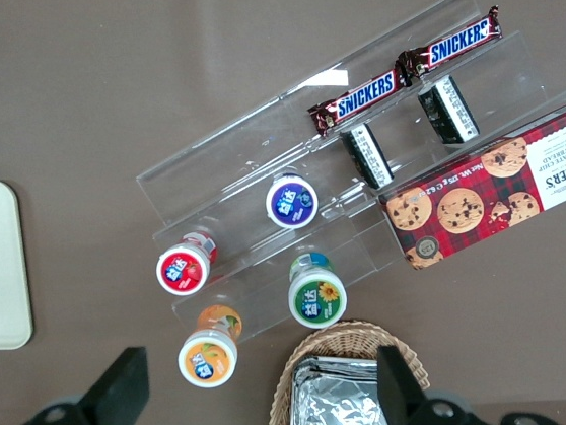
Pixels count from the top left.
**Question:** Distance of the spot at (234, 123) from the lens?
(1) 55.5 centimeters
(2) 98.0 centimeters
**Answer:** (1)

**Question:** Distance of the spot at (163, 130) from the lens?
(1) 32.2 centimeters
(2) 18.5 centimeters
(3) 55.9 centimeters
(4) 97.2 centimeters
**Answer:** (3)

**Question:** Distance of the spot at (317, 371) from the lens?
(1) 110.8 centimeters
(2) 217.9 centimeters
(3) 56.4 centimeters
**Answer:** (3)

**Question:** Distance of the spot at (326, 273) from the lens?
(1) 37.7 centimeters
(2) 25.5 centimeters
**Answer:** (1)

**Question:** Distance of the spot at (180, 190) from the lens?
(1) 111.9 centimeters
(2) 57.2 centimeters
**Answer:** (2)

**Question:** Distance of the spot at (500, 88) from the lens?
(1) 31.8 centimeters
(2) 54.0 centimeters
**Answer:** (2)

